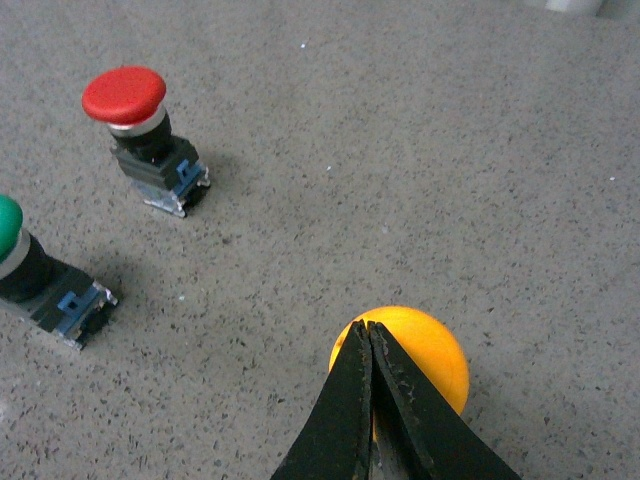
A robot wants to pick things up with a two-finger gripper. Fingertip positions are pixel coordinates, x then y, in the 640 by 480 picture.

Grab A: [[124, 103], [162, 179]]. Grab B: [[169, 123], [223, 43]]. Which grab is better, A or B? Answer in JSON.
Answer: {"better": "A", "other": "finger_hits_object"}

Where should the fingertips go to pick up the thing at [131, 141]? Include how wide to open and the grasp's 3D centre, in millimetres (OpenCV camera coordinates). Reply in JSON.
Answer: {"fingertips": [[88, 158], [198, 115]], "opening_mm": 61, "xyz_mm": [-94, -58, 212]}

